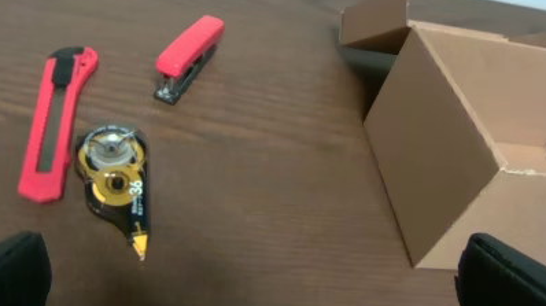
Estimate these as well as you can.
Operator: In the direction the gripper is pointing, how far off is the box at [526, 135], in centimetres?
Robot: 26.9 centimetres
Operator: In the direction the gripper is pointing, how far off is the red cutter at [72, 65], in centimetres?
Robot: 24.8 centimetres
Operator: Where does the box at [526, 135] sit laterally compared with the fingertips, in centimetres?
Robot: 24.4 centimetres to the right
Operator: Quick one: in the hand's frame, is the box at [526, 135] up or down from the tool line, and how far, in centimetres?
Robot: 12.7 centimetres down
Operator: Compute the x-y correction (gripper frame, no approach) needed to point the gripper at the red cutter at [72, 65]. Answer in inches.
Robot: 5.4 inches to the left; 2.1 inches down
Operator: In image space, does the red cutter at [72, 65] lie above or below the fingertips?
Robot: above
